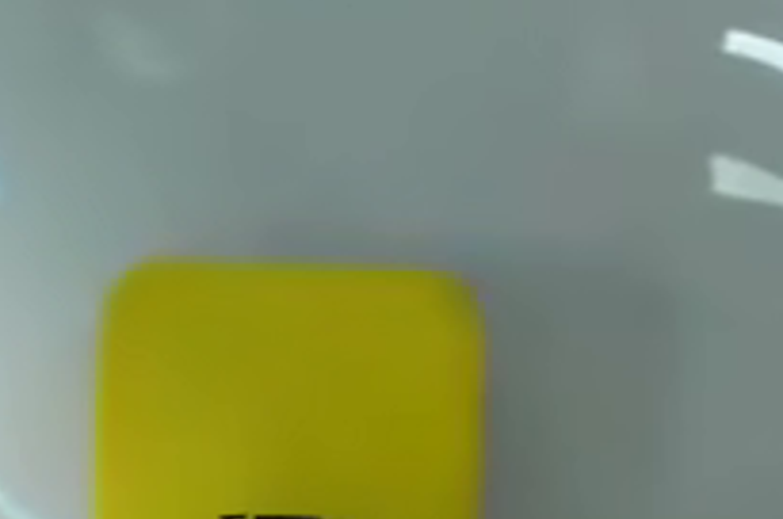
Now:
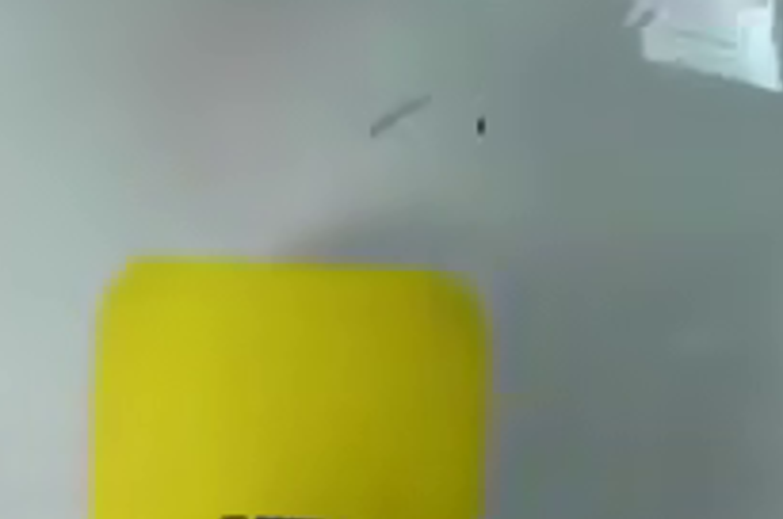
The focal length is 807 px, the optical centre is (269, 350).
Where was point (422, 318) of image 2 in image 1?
moved
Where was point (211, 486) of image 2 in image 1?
moved
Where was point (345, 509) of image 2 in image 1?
moved
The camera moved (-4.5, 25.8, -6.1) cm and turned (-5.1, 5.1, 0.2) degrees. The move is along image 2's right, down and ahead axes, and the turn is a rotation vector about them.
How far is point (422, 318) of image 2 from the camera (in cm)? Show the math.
Same point in image 1: it moved, so can't triangulate
Depth ≈ 9.1 cm
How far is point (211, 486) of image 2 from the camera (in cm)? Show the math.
Same point in image 1: it moved, so can't triangulate
Depth ≈ 8.8 cm
